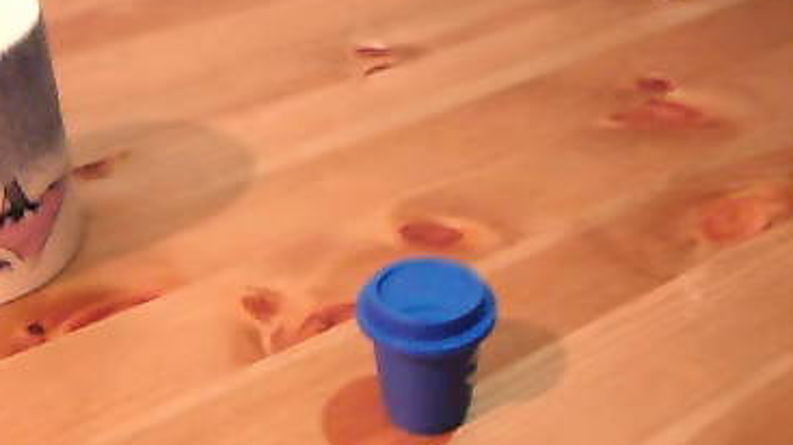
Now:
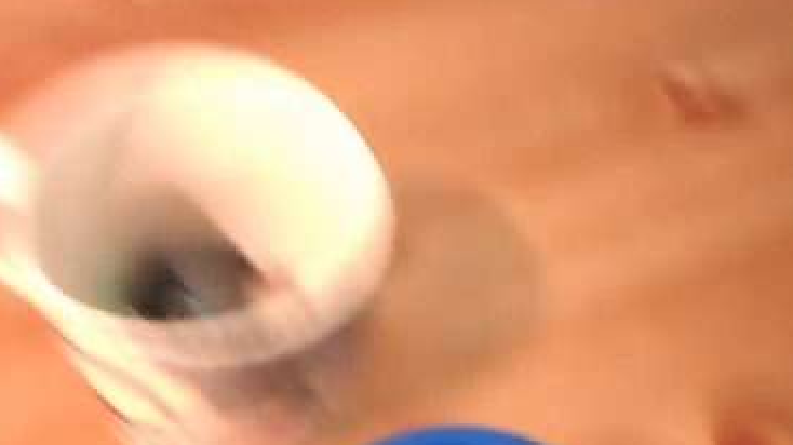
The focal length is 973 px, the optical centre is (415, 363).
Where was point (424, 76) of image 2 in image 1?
[157, 69]
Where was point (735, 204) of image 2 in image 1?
[414, 102]
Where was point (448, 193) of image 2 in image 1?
[176, 126]
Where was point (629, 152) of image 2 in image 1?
[327, 86]
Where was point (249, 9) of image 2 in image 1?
hidden
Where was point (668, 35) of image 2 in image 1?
[358, 23]
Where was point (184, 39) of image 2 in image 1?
out of view
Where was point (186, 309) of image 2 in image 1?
out of view
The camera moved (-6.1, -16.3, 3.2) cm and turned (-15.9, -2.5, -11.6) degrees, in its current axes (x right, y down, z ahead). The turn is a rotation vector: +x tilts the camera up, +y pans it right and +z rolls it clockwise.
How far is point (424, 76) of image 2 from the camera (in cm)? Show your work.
Match in image 1: (157, 69)
Lens distortion: small
With the camera's turn undone = (157, 69) rotated by (15.9, 2.5, 11.6) degrees = (271, -306)
Disparity in y = -306 - 76 = -382 px
Pixels from centre = -306 - 363 = -669 px
Depth = (focal length * move down - pixels from centre * move ahead) / disparity = (973 * (-16.3) - (-669) * 3.2) / (-382) = (-15859.9 - (-2140.8)) / (-382) = -13719.1 / (-382) = 35.9 cm
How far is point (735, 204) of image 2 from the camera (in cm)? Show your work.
Match in image 1: (414, 102)
Lens distortion: small
With the camera's turn undone = (414, 102) rotated by (15.9, 2.5, 11.6) degrees = (548, -208)
Disparity in y = -208 - 204 = -412 px
Pixels from centre = -208 - 363 = -571 px
Depth = (focal length * move down - pixels from centre * move ahead) / disparity = (973 * (-16.3) - (-571) * 3.2) / (-412) = (-15859.9 - (-1827.2)) / (-412) = -14032.7 / (-412) = 34.1 cm
